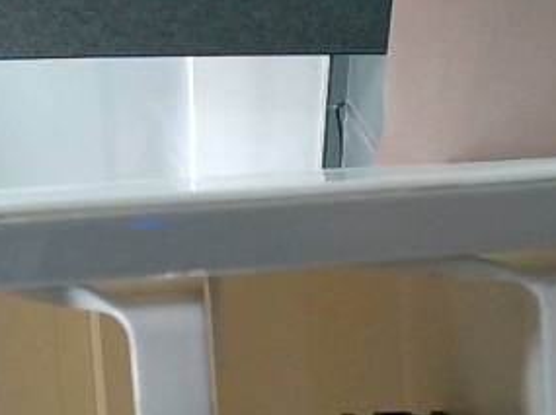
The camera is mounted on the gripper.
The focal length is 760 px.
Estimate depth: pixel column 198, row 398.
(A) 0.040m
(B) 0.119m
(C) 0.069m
(B)

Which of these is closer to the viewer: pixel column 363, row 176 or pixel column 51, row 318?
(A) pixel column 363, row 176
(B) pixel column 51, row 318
(A)

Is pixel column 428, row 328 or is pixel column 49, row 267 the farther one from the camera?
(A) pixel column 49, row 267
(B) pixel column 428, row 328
(B)

